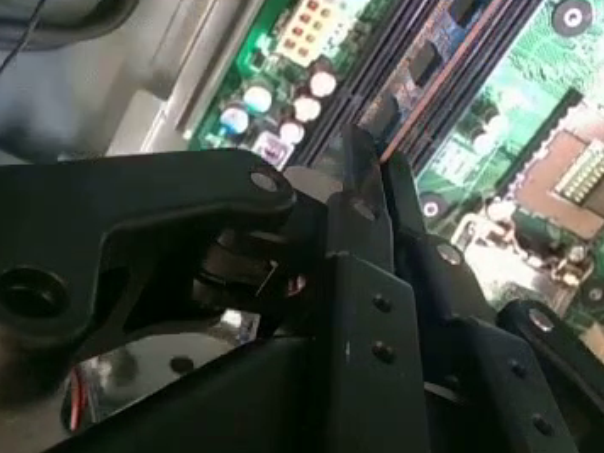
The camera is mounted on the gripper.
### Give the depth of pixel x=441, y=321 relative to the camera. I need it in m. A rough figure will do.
0.10 metres

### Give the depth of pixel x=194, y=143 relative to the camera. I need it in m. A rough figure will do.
0.21 metres

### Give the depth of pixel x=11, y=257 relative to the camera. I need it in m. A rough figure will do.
0.07 metres

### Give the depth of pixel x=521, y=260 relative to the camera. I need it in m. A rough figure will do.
0.23 metres

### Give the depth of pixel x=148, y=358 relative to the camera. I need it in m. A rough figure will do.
0.27 metres

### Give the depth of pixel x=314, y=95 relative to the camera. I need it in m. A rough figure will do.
0.19 metres

